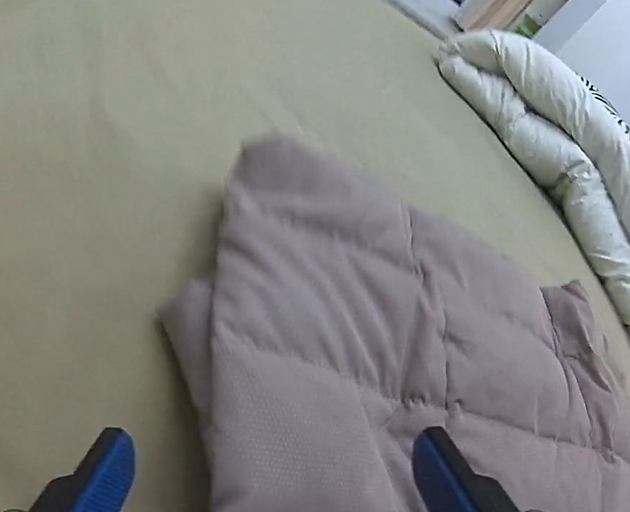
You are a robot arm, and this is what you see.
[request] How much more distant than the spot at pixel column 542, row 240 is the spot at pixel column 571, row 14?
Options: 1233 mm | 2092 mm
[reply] 1233 mm
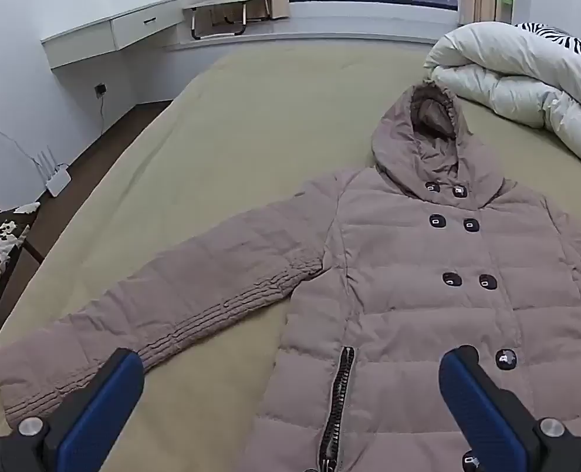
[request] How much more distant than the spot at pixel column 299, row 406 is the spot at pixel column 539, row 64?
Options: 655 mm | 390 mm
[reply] 390 mm
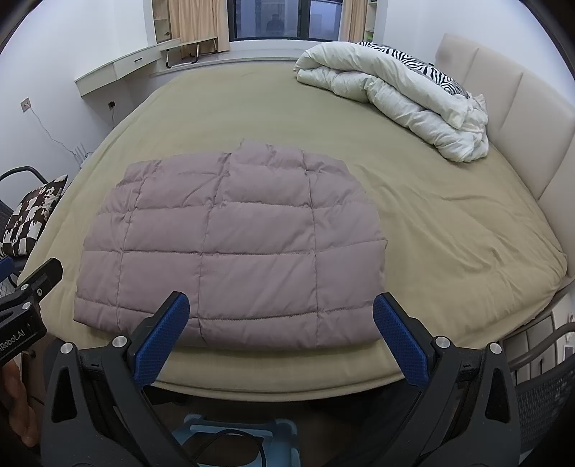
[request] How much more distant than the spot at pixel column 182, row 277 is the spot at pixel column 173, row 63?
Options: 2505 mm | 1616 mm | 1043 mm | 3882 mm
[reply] 1616 mm
